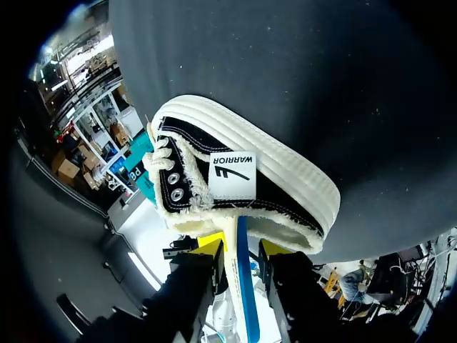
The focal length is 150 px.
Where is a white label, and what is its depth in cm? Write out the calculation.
Pixel: (232, 169)
Endpoints: (232, 151), (232, 199)
Size in pixels = 199 - 151 = 48 px
Real size ≈ 3.4 cm
Distance = focal length · real size / size in pixels = 150 · 3.4 / 48 = 10.6 cm
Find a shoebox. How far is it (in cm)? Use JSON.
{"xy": [141, 146], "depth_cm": 48.3}
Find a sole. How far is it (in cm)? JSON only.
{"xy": [305, 182], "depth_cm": 9.1}
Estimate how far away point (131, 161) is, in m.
0.446
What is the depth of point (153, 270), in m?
2.415
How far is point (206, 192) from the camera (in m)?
0.100
